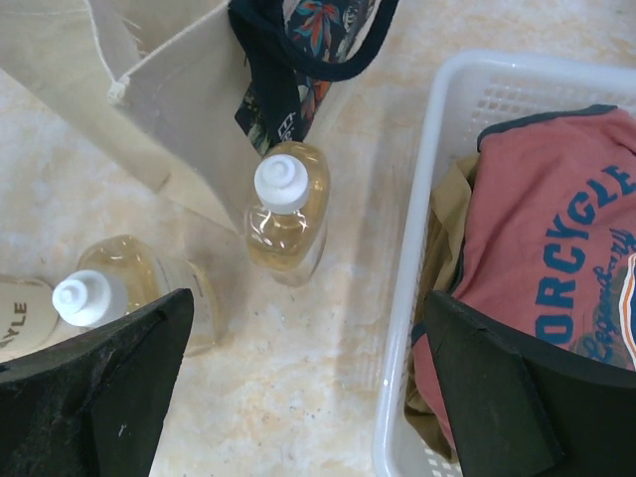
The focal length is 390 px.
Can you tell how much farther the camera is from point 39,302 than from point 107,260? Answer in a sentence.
Point 39,302 is farther by 108 mm.
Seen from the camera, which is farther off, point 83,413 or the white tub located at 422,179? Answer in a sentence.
The white tub located at 422,179 is the farther one.
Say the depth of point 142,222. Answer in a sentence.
The depth is 399 mm.
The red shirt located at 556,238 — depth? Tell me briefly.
Depth: 265 mm.
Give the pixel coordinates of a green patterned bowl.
I can't answer that: there isn't a green patterned bowl in the photo.
